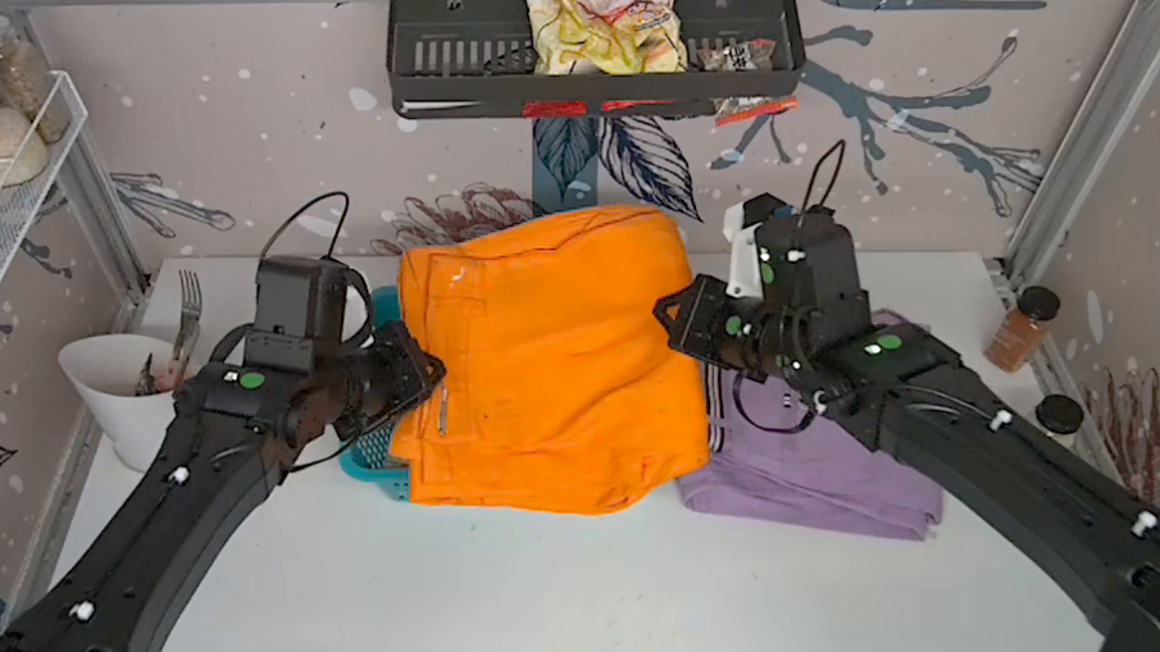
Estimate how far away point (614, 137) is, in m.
1.15
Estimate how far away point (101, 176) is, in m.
1.16
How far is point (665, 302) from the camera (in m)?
0.85
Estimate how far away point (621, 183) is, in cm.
120.6
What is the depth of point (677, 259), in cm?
87.3
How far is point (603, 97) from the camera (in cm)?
91.5
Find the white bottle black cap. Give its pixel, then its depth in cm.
(1060, 414), 96.3 cm
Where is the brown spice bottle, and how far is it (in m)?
(1013, 346), 1.090 m
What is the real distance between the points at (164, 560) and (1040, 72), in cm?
108.5
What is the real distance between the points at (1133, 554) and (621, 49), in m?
0.60
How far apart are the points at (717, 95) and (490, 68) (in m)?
0.29
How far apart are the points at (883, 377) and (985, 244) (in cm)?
75.4
